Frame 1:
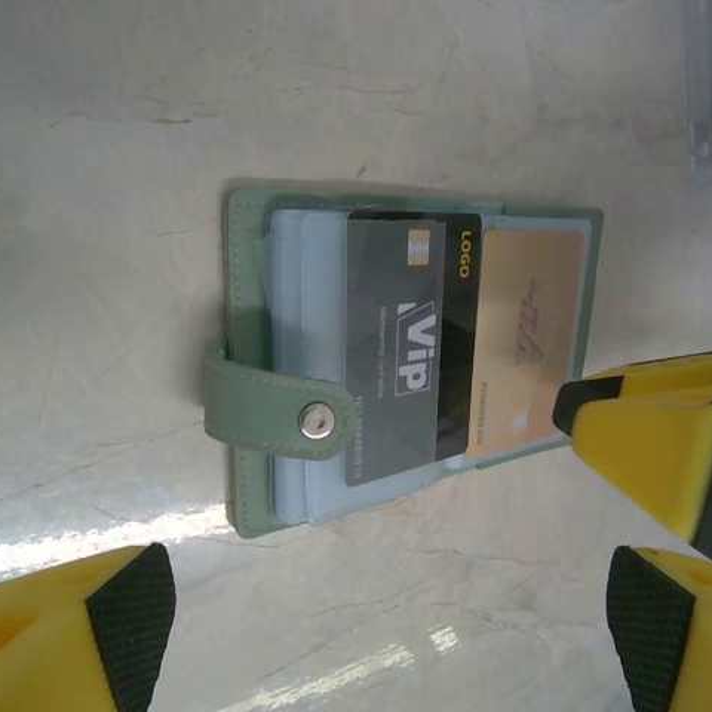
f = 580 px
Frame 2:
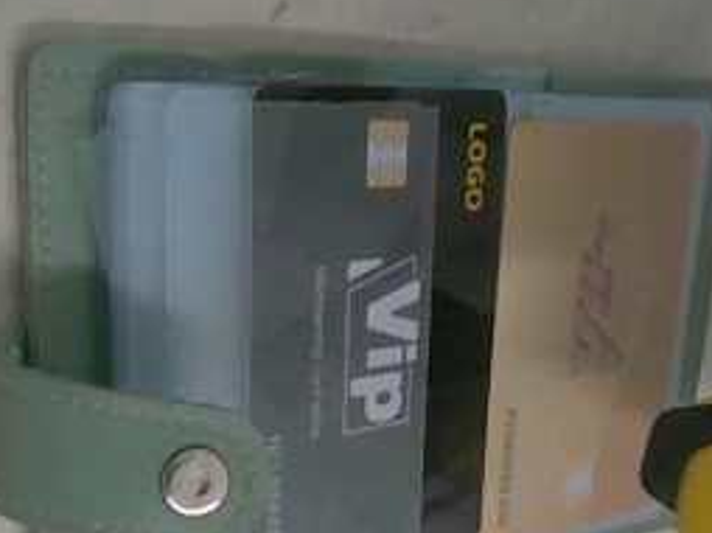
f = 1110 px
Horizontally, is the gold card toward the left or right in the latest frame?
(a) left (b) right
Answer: (b)
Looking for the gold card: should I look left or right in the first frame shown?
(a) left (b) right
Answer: (b)
